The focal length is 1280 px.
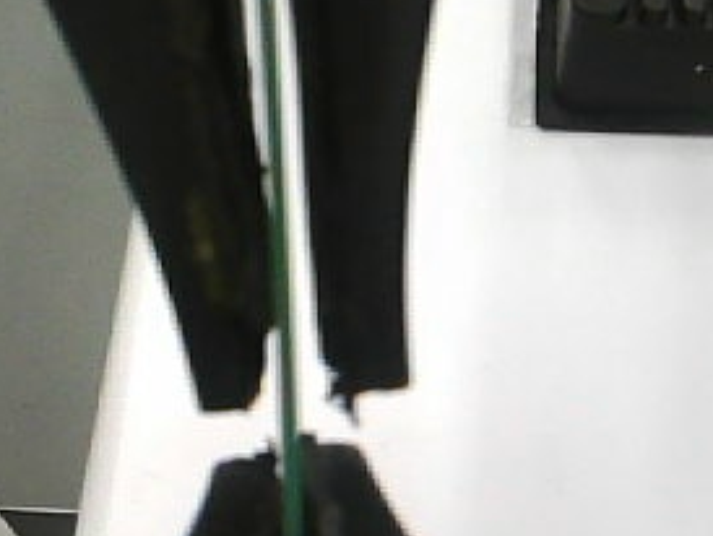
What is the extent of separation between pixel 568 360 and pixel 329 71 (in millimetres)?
218

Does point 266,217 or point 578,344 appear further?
point 578,344

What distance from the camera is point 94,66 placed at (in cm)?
10.3

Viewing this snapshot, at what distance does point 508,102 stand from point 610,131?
28 mm

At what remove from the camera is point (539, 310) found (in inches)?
12.52

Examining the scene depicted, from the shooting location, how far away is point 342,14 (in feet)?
0.330

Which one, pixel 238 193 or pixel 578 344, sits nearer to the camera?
pixel 238 193

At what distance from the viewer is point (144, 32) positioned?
9.9 centimetres

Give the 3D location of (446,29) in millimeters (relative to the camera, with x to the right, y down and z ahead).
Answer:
(25, -68, 363)

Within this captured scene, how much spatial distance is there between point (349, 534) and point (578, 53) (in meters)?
0.248

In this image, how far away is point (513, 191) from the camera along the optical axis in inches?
13.19

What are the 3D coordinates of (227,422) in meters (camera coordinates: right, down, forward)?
(-0.031, 0.037, 0.308)

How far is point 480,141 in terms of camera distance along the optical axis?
0.343 metres

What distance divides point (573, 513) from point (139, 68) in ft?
0.704

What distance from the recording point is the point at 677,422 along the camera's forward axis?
0.993 feet

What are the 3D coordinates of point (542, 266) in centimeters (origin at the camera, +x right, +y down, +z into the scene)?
(4.6, 0.0, 32.4)

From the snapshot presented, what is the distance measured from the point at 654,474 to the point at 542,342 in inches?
1.57

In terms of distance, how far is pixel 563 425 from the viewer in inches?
11.95

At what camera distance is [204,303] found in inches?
4.34

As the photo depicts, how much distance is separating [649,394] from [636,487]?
0.076 feet
